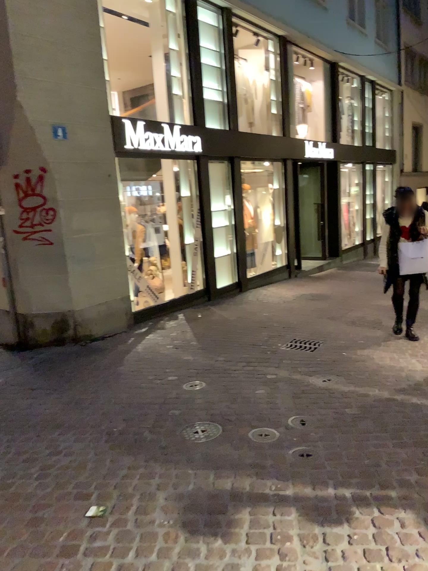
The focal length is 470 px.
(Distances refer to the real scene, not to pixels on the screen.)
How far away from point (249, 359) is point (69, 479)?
248 cm

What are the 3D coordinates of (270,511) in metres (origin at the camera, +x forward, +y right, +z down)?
(2.32, 0.28, 1.13)

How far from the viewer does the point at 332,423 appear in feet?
10.6

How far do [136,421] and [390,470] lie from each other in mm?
1753

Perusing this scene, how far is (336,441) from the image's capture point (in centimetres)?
298

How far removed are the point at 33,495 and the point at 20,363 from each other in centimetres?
260

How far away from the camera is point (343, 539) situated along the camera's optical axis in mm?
2078

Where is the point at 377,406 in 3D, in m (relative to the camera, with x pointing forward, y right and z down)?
(3.46, 1.19, 0.92)

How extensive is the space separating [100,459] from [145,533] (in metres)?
0.81

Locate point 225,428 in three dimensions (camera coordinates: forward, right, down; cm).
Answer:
(328, 8, 103)

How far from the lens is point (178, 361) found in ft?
16.0

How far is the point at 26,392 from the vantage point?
13.5 ft

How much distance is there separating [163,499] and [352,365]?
251 cm

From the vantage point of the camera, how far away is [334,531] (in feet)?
7.02

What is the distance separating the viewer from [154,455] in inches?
116

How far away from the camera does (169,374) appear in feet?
14.7

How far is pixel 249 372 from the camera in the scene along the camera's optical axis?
14.6ft
